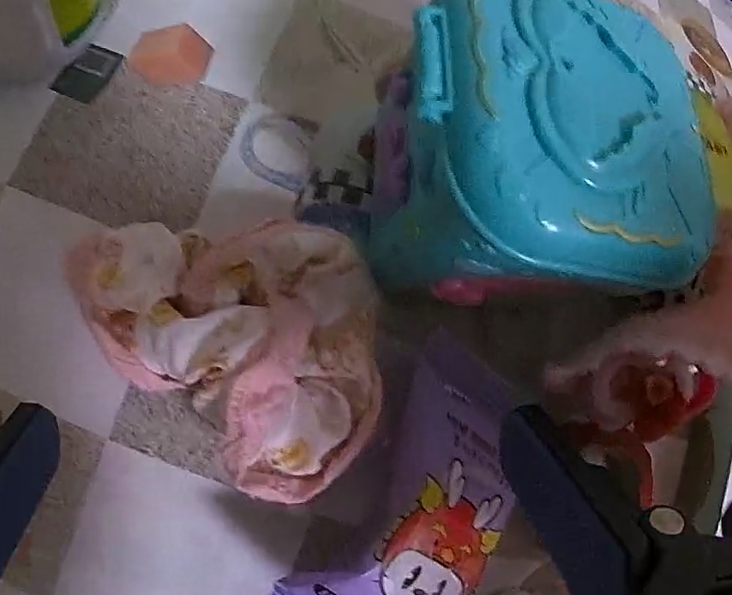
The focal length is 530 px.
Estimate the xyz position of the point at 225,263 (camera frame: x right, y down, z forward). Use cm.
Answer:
(-3.8, -0.9, 13.7)

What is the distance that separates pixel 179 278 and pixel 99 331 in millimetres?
27

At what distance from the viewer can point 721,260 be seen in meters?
0.155

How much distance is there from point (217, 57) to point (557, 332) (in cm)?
16.4

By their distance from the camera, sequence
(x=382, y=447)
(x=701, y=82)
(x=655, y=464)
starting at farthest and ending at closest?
(x=701, y=82)
(x=655, y=464)
(x=382, y=447)

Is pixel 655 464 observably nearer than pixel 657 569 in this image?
No

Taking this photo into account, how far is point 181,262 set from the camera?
0.135 m

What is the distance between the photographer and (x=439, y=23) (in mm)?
104

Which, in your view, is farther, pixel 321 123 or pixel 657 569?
pixel 321 123

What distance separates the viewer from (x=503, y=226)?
0.319 ft

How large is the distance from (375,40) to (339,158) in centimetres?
5.8

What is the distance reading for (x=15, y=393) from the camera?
0.133m

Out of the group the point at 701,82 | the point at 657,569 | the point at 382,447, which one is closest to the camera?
the point at 657,569

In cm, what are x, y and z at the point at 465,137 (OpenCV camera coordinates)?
(2.0, -3.0, 9.6)

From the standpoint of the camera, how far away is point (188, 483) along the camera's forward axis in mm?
145

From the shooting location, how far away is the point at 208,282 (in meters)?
0.135

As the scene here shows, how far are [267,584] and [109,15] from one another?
212 mm

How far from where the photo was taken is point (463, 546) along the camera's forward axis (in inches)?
5.35

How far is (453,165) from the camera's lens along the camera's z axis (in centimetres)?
9.9

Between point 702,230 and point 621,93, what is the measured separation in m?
0.038

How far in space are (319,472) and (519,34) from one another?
121mm

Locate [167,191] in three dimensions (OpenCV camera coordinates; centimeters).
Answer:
(-6.4, -3.4, 15.9)

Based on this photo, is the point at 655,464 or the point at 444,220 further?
the point at 655,464
